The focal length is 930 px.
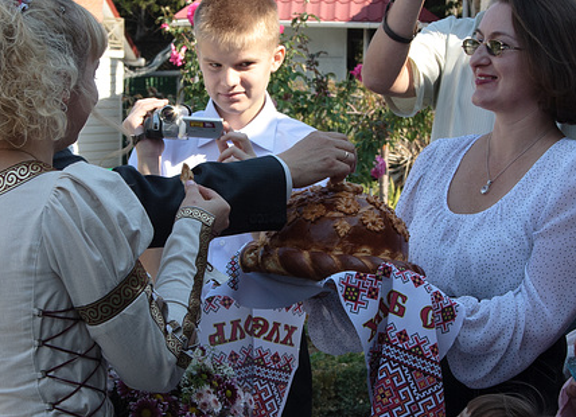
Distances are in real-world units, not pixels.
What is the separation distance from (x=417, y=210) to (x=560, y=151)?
46 centimetres

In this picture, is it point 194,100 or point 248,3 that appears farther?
point 194,100

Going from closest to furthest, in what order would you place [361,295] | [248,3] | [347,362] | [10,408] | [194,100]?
[10,408], [361,295], [248,3], [347,362], [194,100]

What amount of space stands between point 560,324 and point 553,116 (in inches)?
24.7

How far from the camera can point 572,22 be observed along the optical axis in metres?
2.59

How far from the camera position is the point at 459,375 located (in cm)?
249

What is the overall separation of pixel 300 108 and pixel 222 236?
21.3ft

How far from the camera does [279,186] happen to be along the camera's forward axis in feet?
8.06

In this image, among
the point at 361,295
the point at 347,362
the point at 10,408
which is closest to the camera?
the point at 10,408

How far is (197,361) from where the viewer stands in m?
2.31

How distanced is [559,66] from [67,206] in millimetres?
1447

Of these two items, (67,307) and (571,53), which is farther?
(571,53)

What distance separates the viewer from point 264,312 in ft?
8.99

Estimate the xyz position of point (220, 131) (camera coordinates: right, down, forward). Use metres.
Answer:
(-0.22, -0.25, 3.00)

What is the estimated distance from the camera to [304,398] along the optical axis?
2978 millimetres

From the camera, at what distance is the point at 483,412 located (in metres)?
2.37

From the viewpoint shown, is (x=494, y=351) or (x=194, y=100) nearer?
(x=494, y=351)

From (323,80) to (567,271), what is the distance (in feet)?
24.4

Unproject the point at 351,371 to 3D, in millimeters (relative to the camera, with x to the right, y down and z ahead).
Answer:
(425, 1088, 6230)

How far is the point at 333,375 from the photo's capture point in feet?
19.8

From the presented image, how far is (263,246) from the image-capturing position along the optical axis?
8.20 ft

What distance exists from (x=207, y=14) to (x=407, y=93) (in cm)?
82

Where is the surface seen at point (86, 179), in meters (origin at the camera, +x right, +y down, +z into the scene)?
(-0.40, -0.06, 1.86)
